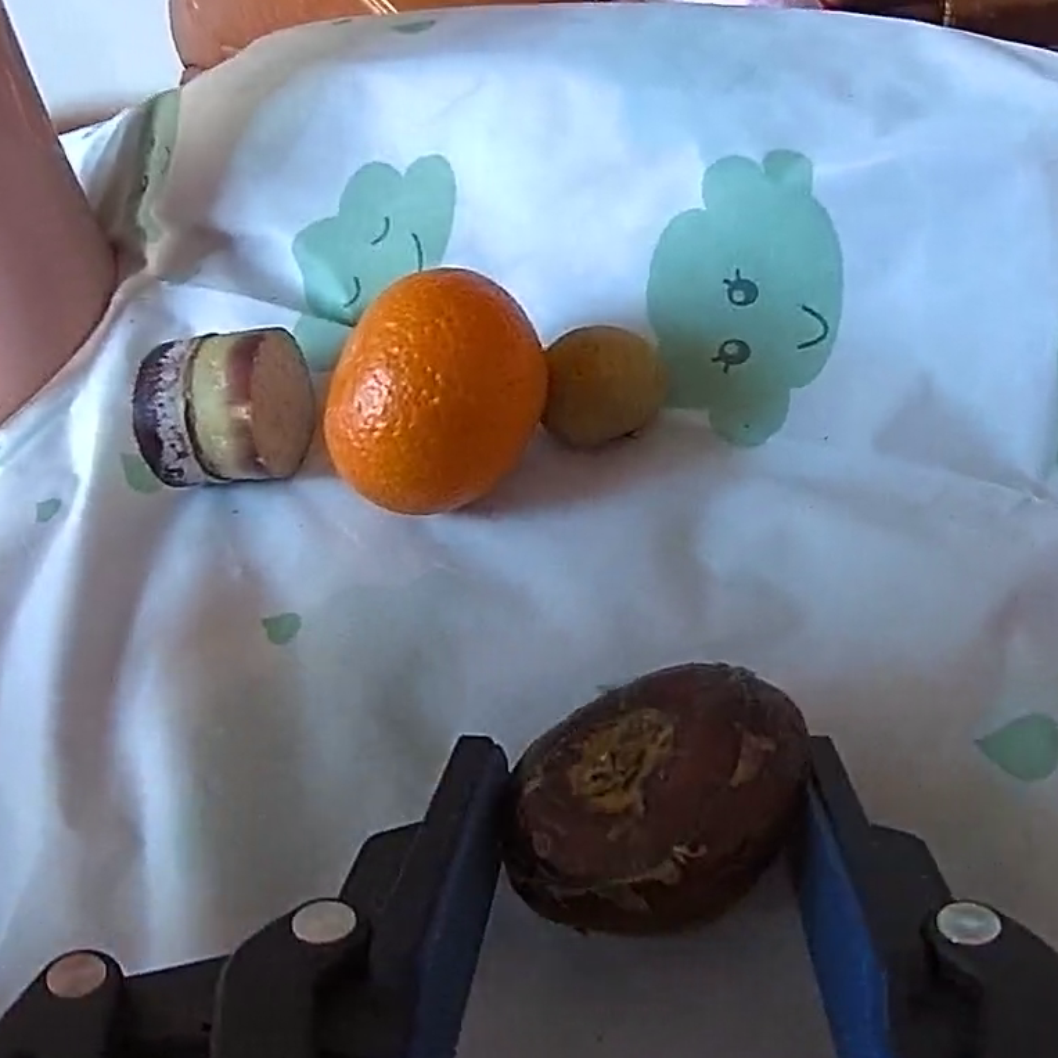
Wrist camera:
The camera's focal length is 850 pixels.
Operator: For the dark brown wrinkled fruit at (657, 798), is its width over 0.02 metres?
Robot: Yes.
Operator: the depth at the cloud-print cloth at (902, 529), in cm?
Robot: 15.3 centimetres.
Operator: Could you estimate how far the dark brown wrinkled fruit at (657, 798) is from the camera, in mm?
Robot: 98 millimetres.
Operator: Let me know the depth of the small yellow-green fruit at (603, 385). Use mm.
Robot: 168 millimetres.
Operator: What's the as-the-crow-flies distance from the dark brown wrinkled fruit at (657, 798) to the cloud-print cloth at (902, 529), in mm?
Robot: 79 millimetres.
